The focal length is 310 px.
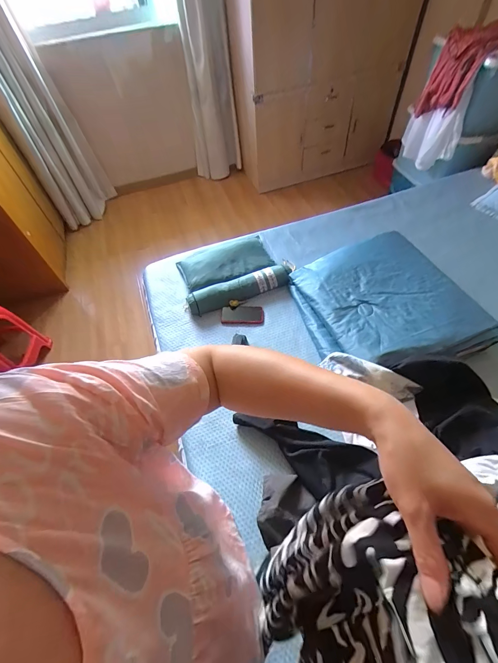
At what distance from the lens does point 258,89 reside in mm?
1802

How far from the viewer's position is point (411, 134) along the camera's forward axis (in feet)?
5.58

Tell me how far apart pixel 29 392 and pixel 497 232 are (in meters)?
1.74

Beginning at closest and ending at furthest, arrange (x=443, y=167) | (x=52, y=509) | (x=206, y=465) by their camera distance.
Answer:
(x=52, y=509) < (x=206, y=465) < (x=443, y=167)

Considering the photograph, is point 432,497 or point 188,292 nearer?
point 432,497

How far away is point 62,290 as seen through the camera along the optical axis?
206.7 cm

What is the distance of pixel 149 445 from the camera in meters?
0.30

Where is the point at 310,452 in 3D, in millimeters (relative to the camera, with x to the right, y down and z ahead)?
(175, 347, 876)

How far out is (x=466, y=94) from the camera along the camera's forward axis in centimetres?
141.7

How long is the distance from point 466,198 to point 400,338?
935 mm

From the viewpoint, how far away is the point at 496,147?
1577mm

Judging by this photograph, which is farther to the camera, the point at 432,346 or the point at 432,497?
the point at 432,346

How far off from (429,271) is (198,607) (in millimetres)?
1192

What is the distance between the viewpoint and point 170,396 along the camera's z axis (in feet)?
0.97

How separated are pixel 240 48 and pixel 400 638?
2.63 m

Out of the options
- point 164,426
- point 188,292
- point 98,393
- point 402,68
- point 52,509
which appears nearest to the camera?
point 52,509

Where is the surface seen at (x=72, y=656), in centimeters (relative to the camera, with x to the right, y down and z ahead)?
(-10.0, 18.5, 17.4)

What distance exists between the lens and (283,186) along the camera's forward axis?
2.62m

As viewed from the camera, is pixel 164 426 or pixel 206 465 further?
pixel 206 465

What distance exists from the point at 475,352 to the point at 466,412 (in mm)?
291

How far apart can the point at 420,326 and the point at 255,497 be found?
744 millimetres

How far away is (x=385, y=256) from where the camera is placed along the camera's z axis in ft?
3.85

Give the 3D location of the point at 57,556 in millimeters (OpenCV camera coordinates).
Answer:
(-119, 140, 190)
